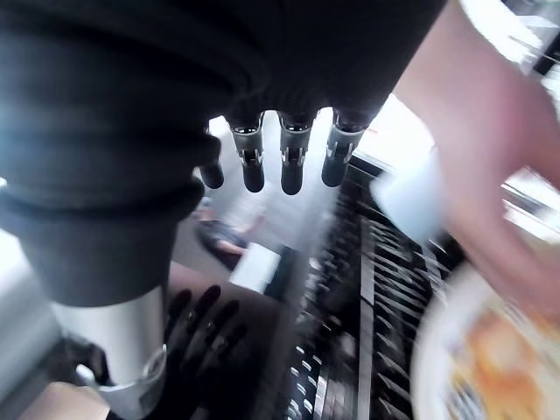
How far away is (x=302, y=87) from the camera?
3.13 inches

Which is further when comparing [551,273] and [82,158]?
[551,273]

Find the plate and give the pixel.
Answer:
[489,368]

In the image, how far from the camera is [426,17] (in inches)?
2.39

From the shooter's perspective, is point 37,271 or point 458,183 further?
point 458,183

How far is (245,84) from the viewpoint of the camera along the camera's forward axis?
0.226 ft

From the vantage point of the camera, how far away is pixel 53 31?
0.043 metres

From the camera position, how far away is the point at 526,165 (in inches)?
5.28

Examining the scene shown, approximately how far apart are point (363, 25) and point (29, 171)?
0.252 feet

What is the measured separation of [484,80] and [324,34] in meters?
0.115

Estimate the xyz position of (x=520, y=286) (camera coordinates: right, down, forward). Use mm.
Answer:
(137, 33, 149)

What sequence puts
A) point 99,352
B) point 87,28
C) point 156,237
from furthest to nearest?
point 99,352 → point 156,237 → point 87,28

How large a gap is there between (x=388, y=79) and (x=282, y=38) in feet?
0.124

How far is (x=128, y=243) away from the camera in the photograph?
61mm

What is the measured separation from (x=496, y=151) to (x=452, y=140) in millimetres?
20

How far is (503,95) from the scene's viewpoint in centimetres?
12.9

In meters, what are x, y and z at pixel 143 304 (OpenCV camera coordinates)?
(-0.039, 0.025, 0.088)

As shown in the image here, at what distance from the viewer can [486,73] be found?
0.129 metres
